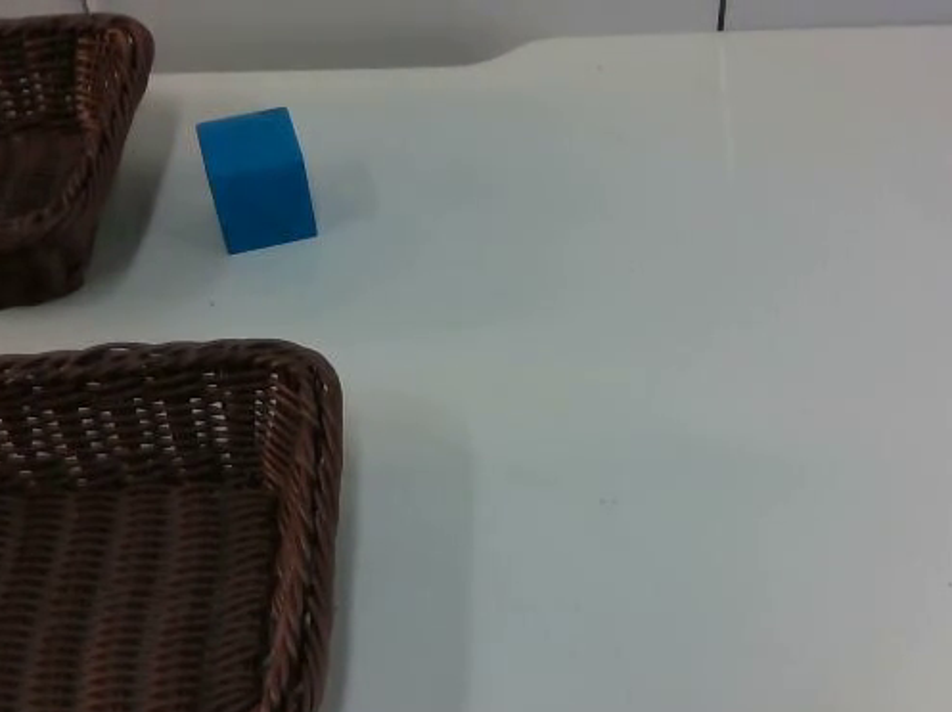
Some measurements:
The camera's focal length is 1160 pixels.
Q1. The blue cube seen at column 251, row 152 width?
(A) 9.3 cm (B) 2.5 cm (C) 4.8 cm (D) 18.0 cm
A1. C

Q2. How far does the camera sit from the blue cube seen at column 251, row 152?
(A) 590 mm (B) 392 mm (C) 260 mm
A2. A

